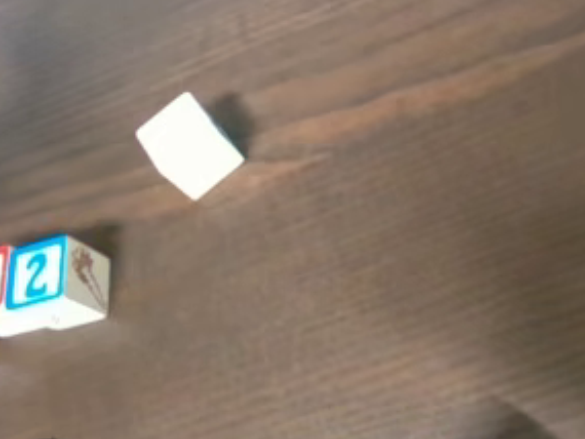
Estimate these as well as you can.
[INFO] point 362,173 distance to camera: 29 centimetres
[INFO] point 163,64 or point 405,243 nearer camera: Point 405,243
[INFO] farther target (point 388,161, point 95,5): Point 95,5
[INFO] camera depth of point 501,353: 24 centimetres
